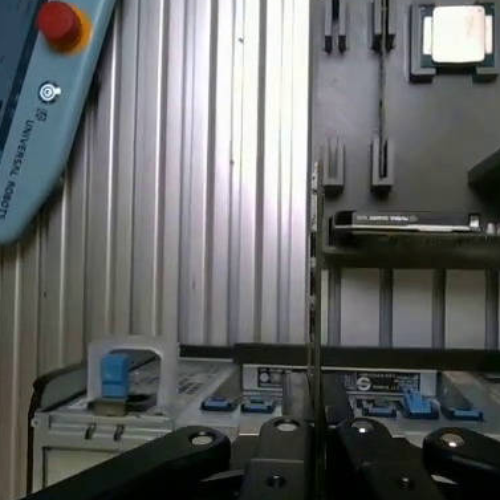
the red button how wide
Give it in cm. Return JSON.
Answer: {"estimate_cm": 2.9}
